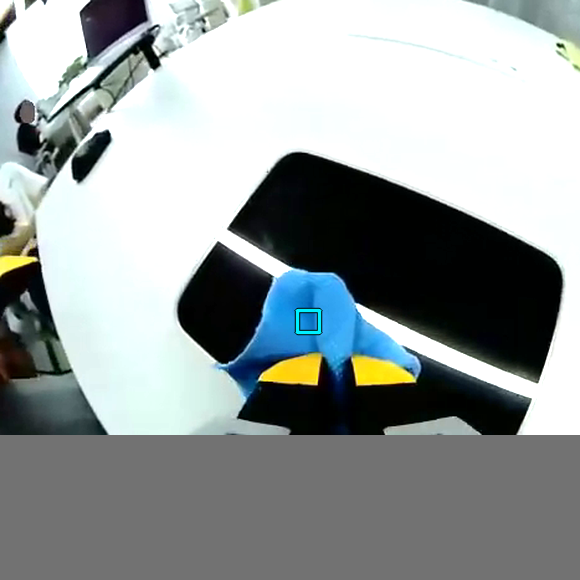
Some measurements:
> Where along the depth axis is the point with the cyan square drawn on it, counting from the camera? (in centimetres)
11.4 cm.
